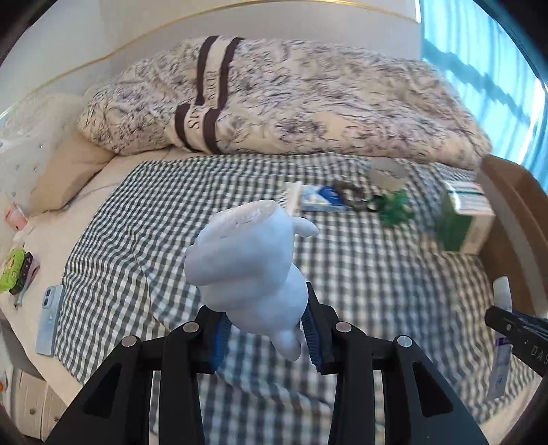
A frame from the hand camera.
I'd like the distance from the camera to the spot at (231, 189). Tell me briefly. 403 mm or so.
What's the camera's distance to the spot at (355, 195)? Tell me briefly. 358 mm.
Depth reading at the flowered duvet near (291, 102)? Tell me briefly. Roughly 492 mm from the viewpoint.
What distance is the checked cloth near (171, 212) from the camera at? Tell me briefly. Looks like 378 mm.
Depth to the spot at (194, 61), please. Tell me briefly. Looks like 547 mm.
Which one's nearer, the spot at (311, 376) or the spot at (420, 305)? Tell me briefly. The spot at (311, 376) is nearer the lens.
